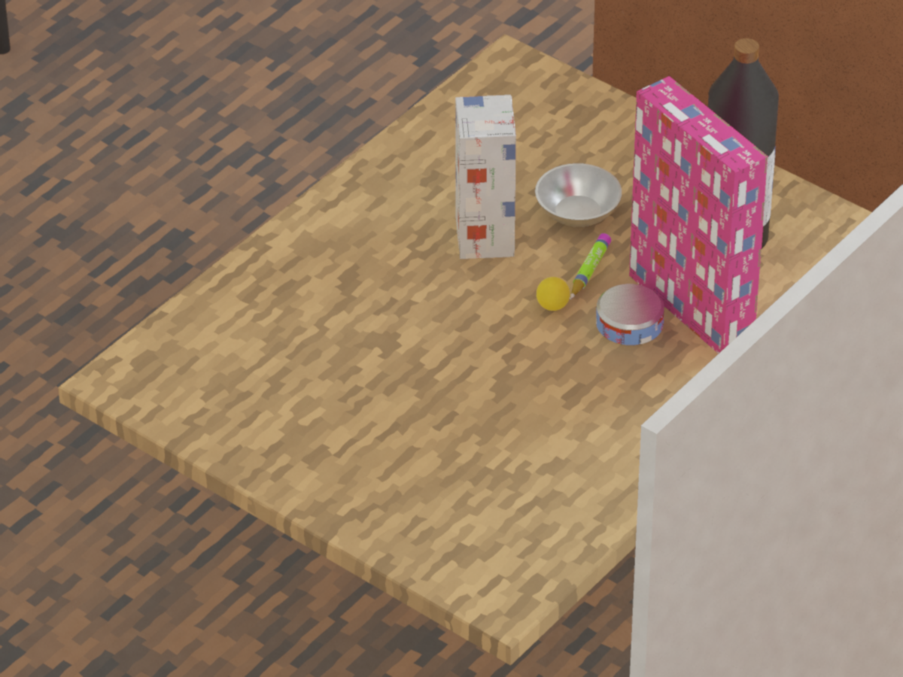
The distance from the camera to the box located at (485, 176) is 472 centimetres.
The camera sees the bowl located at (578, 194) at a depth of 490 centimetres.
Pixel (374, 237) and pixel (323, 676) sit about 68 centimetres from each other.
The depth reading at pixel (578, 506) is 448 centimetres.
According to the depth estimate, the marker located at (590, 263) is 478 centimetres from the camera.
